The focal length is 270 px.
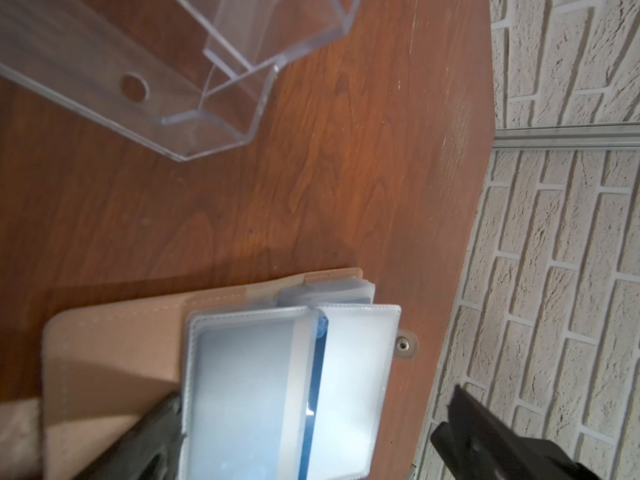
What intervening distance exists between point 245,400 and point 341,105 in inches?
5.64

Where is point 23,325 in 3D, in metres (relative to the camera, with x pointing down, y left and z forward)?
(0.019, 0.072, 0.064)

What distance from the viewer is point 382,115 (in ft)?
0.611

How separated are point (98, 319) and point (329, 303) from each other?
0.090m

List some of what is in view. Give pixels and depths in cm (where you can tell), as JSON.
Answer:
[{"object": "clear acrylic tiered rack", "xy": [190, 83]}, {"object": "cover", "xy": [107, 353], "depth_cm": 7.8}]

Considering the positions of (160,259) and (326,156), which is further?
(326,156)

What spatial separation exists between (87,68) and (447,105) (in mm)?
318

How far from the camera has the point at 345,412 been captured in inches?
5.79

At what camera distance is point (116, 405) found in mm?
82

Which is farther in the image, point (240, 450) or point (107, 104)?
point (240, 450)

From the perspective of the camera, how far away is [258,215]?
0.379ft

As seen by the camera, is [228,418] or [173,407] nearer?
[173,407]

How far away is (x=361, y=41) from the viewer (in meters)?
0.153

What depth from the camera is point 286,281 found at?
5.22 inches

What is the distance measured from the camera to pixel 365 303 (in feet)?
0.502

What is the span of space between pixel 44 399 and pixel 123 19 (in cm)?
9.5

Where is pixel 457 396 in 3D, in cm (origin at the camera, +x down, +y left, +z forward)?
(4.9, -4.6, 8.8)

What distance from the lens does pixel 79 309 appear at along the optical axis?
0.072 metres
